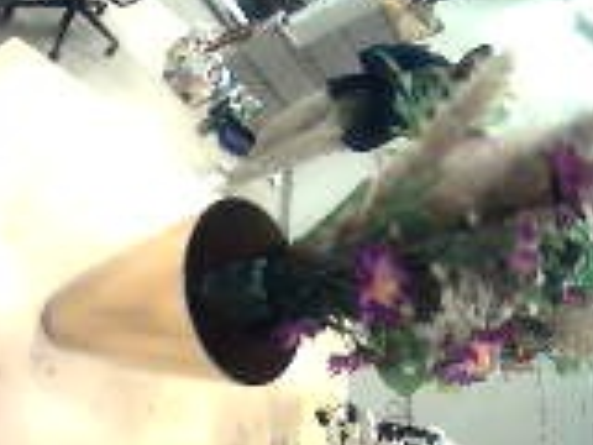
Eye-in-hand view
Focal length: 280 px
Need depth of the point at column 194, row 424 from the camera. I need it in m.
Answer:
0.323 m
Could you tell me how far apart the point at column 116, row 428 and the point at column 131, row 198 really are? I need it in m.
Answer:
0.323 m
Quick one: depth of the point at column 131, row 198? I need it in m.
Answer:
0.365 m
The point at column 116, row 428 — depth? I need it in m.
Answer:
0.226 m
How much is the distance from the point at column 194, row 424 to the point at column 176, row 209? I need it in m.
Answer:
0.351 m
Kindly provide the distance between the point at column 313, row 16 and the point at column 157, row 250. I need it in m.
Answer:
1.981 m
Need depth of the point at column 157, row 250 from the camera. I need it in m.
Answer:
0.120 m
